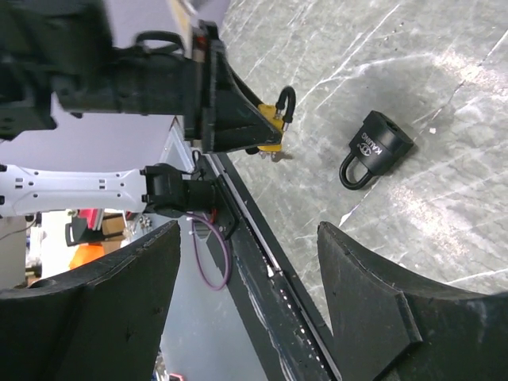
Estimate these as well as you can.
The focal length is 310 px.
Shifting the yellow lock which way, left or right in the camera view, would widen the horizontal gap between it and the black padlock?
left

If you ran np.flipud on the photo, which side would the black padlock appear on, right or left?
right

